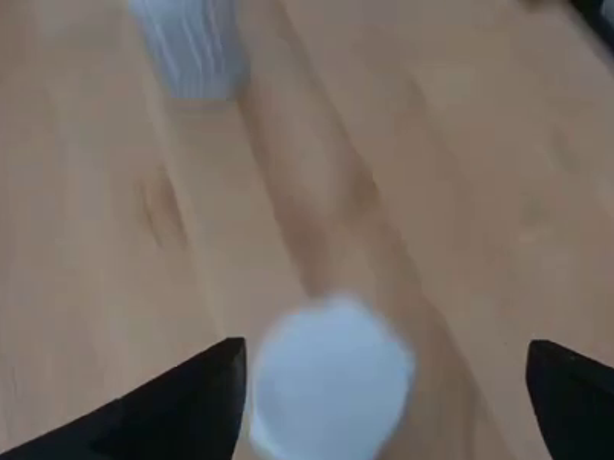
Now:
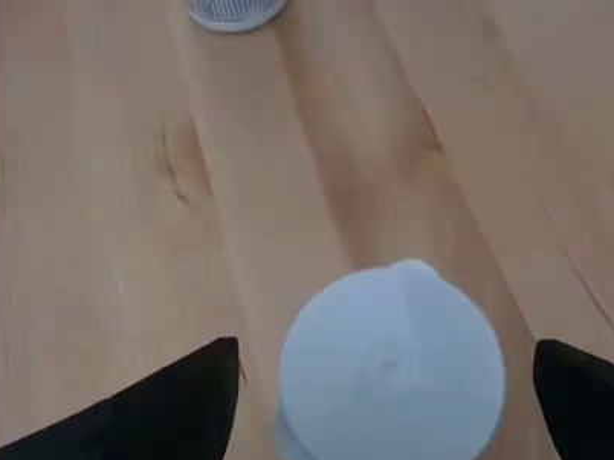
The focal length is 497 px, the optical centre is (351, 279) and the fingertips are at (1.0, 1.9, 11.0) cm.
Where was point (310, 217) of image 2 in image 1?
[271, 253]
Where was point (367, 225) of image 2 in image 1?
[319, 259]
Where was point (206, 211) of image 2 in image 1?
[182, 248]
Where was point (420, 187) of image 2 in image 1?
[363, 228]
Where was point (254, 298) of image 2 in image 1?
[226, 317]
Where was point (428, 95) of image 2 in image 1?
[367, 153]
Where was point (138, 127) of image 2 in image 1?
[119, 182]
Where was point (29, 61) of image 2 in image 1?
[20, 131]
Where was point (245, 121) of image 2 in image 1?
[212, 175]
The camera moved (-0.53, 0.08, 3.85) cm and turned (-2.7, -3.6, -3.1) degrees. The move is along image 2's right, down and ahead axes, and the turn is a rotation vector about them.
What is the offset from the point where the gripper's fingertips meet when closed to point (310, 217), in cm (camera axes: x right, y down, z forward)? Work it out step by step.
Match in image 1: (271, 253)
Lens distortion: small
With the camera's turn undone = (271, 253) rotated by (2.7, 3.6, 3.1) degrees = (305, 226)
Disparity in y = 226 - 217 = 9 px, too small to triangulate
Depth: about 19.0 cm
Right of the camera = (x - centre x) * depth / focal length = (310 - 351) * 19.0 / 497 = -1.6 cm
Down from the camera = (y - centre y) * depth / focal length = (217 - 279) * 19.0 / 497 = -2.4 cm
Offset = (right, down, depth) - fingertips = (-1.6, -2.4, 19.0) - (1.0, 1.9, 11.0) = (-2.6, -4.3, 8.0) cm
Between the fingers? no
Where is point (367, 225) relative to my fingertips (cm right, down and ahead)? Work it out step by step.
Match in image 1: (319, 259)
Lens distortion: small
With the camera's turn undone = (319, 259) rotated by (2.7, 3.6, 3.1) degrees = (352, 235)
Disparity in x = 352 - 367 = -15 px
Pixels from centre = 352 - 351 = 1 px
Depth = (focal length * move right - pixels from centre * move ahead) / disparity = (497 * (-0.53) - 1 * 3.85) / (-15) = (-263.41 - 3.85) / (-15) = -267.26 / (-15) = 17.8 cm
Right of the camera = (x - centre x) * depth / focal length = (367 - 351) * 17.8 / 497 = 0.6 cm
Down from the camera = (y - centre y) * depth / focal length = (225 - 279) * 17.8 / 497 = -1.9 cm
Offset = (right, down, depth) - fingertips = (0.6, -1.9, 17.8) - (1.0, 1.9, 11.0) = (-0.4, -3.8, 6.8) cm
Between the fingers? no
